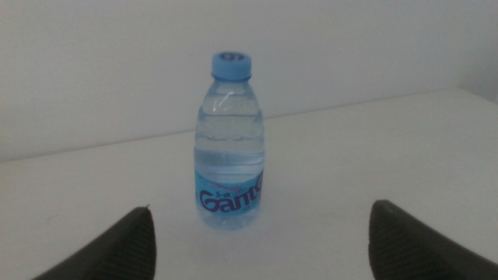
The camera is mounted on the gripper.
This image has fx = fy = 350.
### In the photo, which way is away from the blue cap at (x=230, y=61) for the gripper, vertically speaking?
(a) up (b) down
(b) down

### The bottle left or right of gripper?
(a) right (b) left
(b) left

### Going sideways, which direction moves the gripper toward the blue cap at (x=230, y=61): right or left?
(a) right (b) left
(b) left

